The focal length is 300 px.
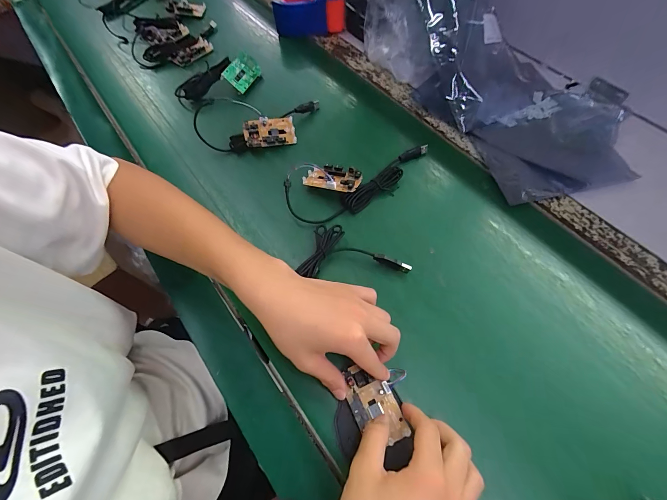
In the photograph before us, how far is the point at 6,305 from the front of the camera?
0.235 metres

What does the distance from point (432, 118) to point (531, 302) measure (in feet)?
1.082

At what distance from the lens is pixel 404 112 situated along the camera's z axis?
1.758 feet

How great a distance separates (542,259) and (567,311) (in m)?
0.067

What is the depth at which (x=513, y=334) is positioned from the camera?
350mm

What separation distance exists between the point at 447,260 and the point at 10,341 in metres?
0.408

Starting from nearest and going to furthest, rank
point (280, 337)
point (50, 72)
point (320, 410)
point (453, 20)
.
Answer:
point (280, 337)
point (320, 410)
point (453, 20)
point (50, 72)

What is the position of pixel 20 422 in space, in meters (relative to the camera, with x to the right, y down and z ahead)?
(-0.200, 0.111, 0.195)

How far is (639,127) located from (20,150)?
31.99 inches

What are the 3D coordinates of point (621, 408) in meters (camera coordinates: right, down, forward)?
(0.300, 0.166, 0.317)

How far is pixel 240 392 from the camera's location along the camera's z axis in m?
0.326

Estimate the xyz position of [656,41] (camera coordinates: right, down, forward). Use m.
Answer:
(0.996, -0.641, 0.939)

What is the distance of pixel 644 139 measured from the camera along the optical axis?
0.507 m

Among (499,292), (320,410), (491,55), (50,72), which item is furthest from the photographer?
(50,72)

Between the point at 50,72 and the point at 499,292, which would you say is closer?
the point at 499,292

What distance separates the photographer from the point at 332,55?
62.2 cm

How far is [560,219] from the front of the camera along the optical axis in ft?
1.378

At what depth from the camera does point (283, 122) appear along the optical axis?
0.497 meters

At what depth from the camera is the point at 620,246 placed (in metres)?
0.398

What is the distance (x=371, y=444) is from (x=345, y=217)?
269 millimetres

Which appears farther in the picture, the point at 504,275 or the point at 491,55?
the point at 491,55

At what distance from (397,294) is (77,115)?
640 millimetres

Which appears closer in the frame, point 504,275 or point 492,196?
point 504,275
